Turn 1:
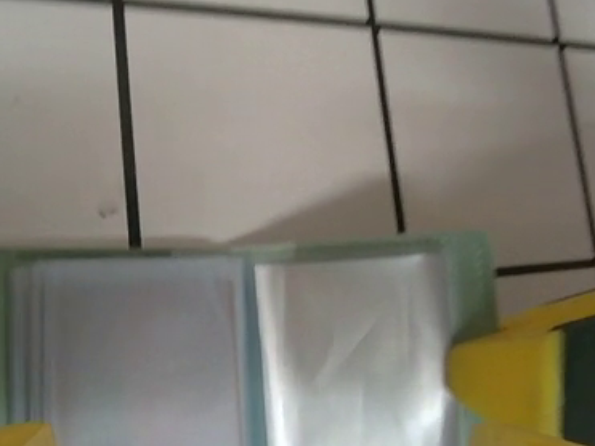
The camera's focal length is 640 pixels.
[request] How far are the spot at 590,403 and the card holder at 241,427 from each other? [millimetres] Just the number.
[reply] 94
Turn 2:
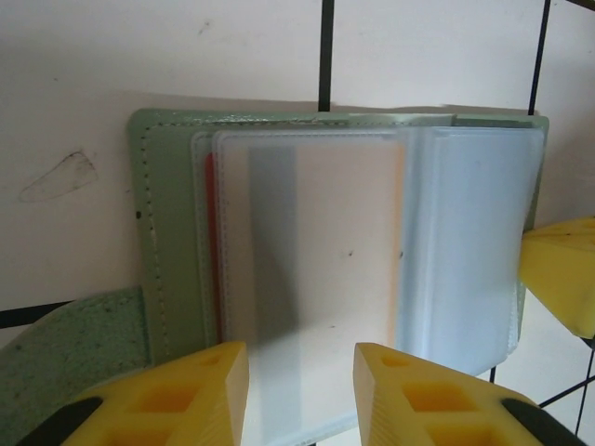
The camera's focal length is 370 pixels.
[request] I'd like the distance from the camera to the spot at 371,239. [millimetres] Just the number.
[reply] 116
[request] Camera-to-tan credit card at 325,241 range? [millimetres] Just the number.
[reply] 108
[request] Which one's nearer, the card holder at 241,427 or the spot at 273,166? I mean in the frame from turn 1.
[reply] card holder at 241,427
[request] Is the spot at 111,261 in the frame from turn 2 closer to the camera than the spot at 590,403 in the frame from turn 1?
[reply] yes
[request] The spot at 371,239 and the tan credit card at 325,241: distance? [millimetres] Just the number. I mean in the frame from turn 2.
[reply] 17
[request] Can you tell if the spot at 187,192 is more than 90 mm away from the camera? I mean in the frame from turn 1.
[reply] yes
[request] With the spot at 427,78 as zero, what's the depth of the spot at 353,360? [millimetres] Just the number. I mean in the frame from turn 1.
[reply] -63
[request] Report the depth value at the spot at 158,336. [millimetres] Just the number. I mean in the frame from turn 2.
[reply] 91
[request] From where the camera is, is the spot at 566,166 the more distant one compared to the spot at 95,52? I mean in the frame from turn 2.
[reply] yes
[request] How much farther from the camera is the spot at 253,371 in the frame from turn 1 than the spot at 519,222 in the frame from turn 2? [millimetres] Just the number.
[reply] 48
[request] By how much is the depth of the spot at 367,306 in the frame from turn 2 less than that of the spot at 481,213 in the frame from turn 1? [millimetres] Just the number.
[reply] 137
